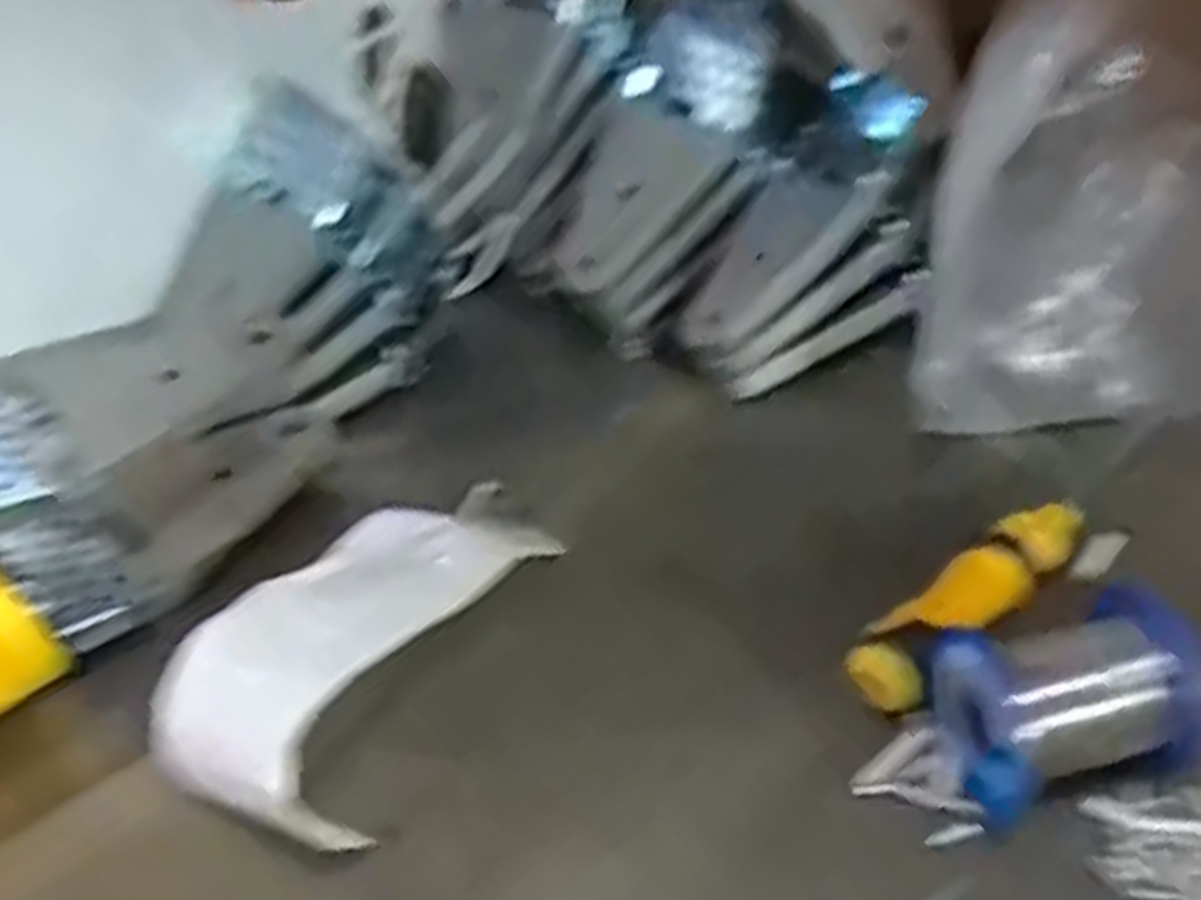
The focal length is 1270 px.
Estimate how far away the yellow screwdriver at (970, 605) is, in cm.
46.5
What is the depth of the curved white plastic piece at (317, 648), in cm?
44.9
